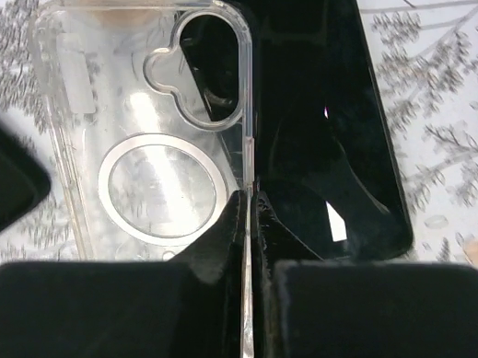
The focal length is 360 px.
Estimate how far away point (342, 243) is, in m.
0.18
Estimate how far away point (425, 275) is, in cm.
3.3
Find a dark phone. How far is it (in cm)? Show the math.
Location: (326, 167)
Opposite edges: (256, 134), (378, 93)
Size in pixels = sqrt((378 - 256)^2 + (134 - 93)^2) = 129 px
Real size ≈ 5.4 cm
Distance = focal length * real size / size in pixels = 360 * 5.4 / 129 = 15.1 cm
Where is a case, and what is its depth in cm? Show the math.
Location: (152, 169)
Opposite edges: (51, 131), (252, 127)
Size in pixels = sqrt((252 - 51)^2 + (131 - 127)^2) = 201 px
Real size ≈ 9.6 cm
Distance = focal length * real size / size in pixels = 360 * 9.6 / 201 = 17.2 cm
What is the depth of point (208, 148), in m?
0.16
